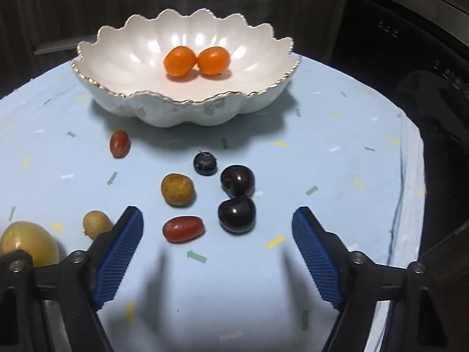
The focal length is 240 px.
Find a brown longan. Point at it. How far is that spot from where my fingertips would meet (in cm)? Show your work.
Where the fingertips would meet: pixel (219, 209), depth ≈ 12.9 cm
Brown longan: pixel (176, 189), depth ≈ 17.3 cm
Forward = object depth − fingertip depth = 17.3 − 12.9 = 4.4 cm
Right of the fingertips ≈ -3.1 cm
Down from the fingertips ≈ -0.3 cm
Distance = √(forward² + right² + down²) = √(4.4² + (-3.1)² + (-0.3)²) = 5.4 cm
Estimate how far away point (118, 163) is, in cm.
20.8
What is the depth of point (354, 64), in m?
0.512
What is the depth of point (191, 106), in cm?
18.7
